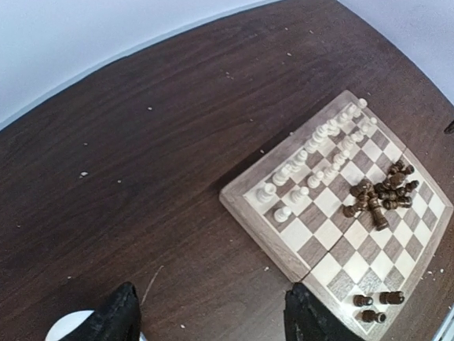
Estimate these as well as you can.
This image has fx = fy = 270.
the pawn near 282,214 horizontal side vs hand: right
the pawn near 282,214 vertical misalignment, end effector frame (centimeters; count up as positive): -9
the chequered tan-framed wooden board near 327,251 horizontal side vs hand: right
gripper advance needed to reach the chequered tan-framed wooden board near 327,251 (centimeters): 15
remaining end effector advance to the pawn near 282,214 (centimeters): 17
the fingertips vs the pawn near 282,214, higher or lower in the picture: lower
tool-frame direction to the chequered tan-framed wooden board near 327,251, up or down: down
